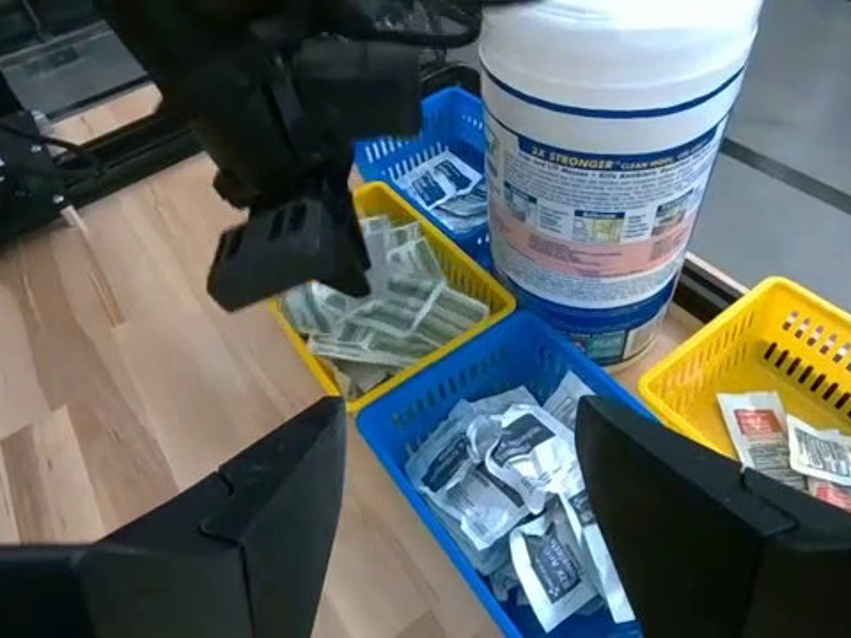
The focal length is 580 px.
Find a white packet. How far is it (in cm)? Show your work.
Pixel: (752, 410)
Edge pixels: (735, 449), (787, 434)
Apparent size = sqrt((787 - 735)^2 + (449 - 434)^2) = 54 px
Actual size ≈ 2.9 cm
Depth = focal length * actual size / apparent size = 580 * 2.9 / 54 = 31.1 cm
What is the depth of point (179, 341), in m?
0.41
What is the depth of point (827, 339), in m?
0.30
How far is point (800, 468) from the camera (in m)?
0.28
